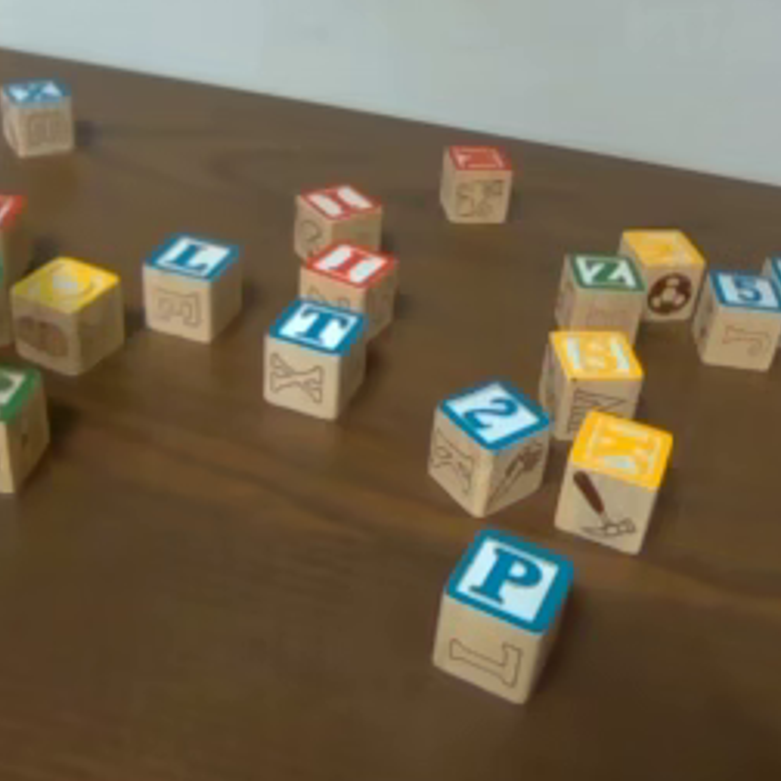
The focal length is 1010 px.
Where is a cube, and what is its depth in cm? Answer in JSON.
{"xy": [506, 587], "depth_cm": 27.6}
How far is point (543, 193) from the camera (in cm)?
56.2
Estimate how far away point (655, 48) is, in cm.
58.1
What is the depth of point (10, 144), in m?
0.54
